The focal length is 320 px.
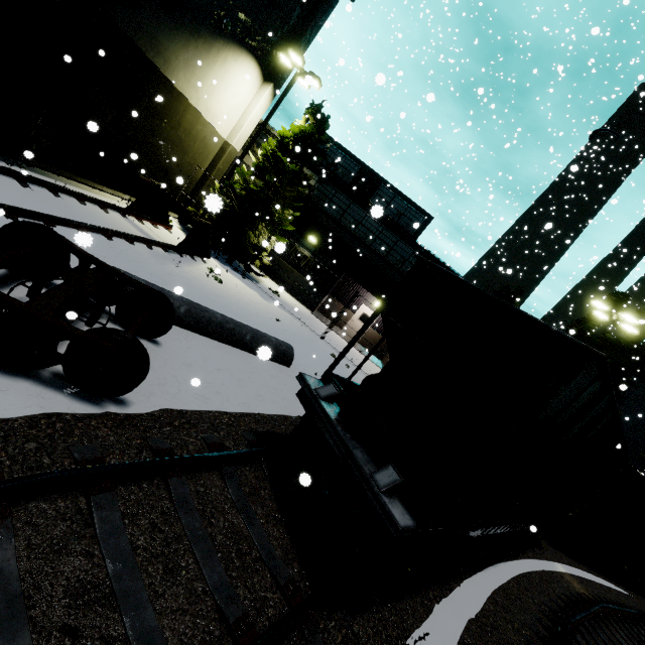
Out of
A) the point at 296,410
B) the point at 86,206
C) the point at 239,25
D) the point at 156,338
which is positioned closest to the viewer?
the point at 156,338

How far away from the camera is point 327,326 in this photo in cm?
2141

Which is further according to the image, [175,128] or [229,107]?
[229,107]

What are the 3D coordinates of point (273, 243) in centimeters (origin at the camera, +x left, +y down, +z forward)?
(281, -455, 1853)

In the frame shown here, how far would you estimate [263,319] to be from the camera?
12.9 m

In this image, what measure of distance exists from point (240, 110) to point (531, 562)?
2307cm

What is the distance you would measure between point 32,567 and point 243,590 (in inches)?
77.7

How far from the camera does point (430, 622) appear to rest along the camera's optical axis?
514cm

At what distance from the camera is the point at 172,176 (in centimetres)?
1641

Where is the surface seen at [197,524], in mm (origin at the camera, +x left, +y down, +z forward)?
(1466, 2361, 3768)

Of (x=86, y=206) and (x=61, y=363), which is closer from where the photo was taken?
(x=61, y=363)

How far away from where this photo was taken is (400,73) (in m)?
12.7

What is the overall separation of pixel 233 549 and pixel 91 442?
2.10m

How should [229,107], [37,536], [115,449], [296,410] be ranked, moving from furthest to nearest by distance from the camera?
[229,107], [296,410], [115,449], [37,536]

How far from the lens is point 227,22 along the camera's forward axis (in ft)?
42.3

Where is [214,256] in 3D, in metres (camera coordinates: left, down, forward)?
(5.54, -3.37, 16.48)

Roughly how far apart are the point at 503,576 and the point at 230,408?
8124 mm

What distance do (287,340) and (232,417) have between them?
6.82 m

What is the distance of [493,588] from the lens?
24.1 ft

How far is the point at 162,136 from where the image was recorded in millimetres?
14227

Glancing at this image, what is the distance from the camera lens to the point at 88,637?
2.46m

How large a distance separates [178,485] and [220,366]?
3704 mm

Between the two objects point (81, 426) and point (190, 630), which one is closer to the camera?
point (190, 630)
